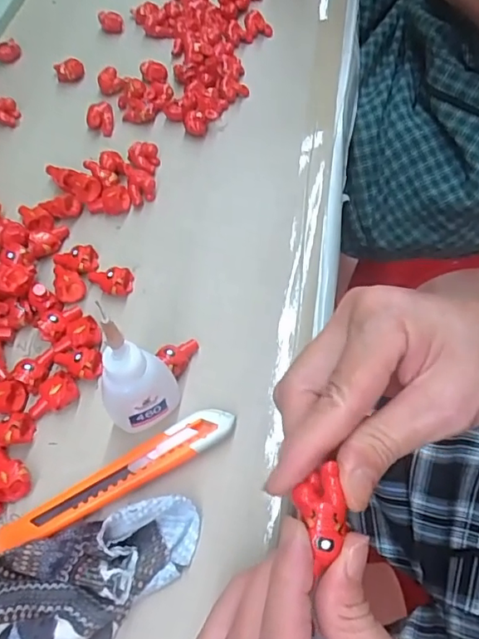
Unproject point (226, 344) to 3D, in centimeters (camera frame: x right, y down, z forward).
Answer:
(-0.7, 1.4, 29.1)

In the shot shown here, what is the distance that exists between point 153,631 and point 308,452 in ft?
0.362

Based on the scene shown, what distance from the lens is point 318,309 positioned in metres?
0.302

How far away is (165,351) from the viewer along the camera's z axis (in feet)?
0.909

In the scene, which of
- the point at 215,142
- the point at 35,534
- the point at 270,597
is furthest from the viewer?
the point at 215,142

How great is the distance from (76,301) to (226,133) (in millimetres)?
164

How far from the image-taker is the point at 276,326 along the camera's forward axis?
0.297 meters

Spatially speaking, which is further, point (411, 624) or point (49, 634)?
point (411, 624)

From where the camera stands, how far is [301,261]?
314 mm

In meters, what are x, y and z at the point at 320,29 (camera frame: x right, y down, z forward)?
(0.076, -0.271, 0.489)

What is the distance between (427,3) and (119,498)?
1.705ft

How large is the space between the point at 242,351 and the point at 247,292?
0.039 meters

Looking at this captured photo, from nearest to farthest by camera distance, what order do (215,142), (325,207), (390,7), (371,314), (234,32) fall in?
(371,314), (325,207), (215,142), (234,32), (390,7)

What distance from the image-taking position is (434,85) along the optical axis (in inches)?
19.23

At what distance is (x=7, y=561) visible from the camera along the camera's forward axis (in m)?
0.231

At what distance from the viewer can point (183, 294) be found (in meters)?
0.309

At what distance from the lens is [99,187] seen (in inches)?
13.11

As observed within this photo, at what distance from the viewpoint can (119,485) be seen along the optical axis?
248 millimetres

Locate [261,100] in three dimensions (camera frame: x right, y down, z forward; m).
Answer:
(0.017, -0.168, 0.402)

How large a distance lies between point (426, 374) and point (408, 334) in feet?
0.056

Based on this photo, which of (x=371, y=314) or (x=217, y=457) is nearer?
(x=371, y=314)

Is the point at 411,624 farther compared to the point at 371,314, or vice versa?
the point at 411,624

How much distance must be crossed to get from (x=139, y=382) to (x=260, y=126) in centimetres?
23.7
